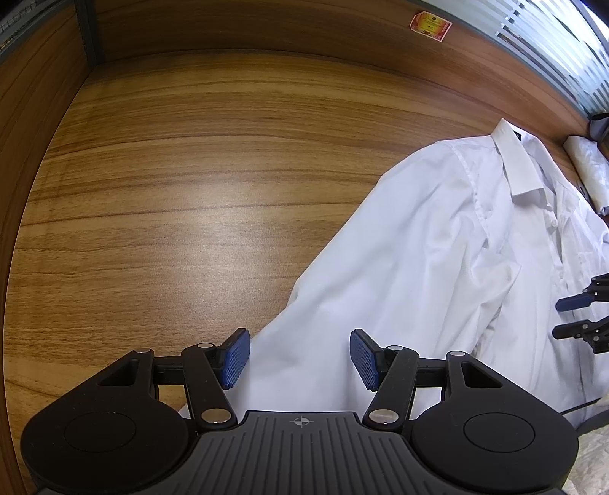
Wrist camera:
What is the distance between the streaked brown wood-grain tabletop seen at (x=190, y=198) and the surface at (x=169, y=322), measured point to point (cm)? approximately 9.4 cm
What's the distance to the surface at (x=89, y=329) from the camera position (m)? approximately 0.147 m
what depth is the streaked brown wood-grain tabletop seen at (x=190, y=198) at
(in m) approximately 0.200 m
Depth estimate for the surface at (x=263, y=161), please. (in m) approximately 0.227 m
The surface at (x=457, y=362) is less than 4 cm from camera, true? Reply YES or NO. NO
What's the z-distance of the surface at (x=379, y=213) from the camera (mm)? approximately 201 mm
